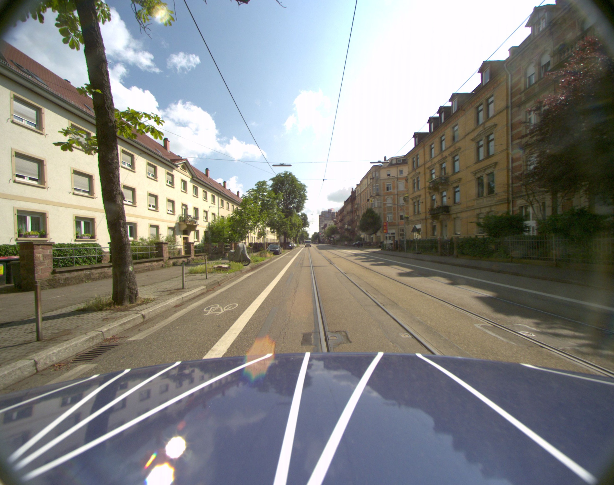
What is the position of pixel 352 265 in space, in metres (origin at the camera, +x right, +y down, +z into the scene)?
(2.99, 1.35, 14.47)

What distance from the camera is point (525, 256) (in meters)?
11.6

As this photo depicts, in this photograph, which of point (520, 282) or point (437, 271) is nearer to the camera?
point (520, 282)

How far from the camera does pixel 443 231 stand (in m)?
27.9

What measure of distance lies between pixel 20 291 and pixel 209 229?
26.0 meters

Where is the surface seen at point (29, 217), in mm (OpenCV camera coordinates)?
(-15031, -1485, 11612)

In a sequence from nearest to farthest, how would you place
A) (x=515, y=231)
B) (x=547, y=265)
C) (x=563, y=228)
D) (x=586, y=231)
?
(x=586, y=231) → (x=563, y=228) → (x=547, y=265) → (x=515, y=231)

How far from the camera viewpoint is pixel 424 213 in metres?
31.6

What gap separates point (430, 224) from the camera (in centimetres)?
3038

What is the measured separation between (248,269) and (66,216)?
38.1ft

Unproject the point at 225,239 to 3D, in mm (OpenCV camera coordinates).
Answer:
(-12021, -853, 31404)

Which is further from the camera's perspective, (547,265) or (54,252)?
(547,265)

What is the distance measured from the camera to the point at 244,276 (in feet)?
37.7

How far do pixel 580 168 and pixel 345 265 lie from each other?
10.9 metres

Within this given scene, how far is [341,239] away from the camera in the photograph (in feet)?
245

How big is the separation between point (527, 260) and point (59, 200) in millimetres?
26617

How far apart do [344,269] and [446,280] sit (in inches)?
208

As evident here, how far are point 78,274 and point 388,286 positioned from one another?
38.2ft

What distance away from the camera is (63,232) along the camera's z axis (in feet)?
42.9

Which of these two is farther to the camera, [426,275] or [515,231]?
[515,231]

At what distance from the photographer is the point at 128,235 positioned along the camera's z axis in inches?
709

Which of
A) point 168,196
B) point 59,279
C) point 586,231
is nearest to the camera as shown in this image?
point 59,279

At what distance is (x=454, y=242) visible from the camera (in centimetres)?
1626
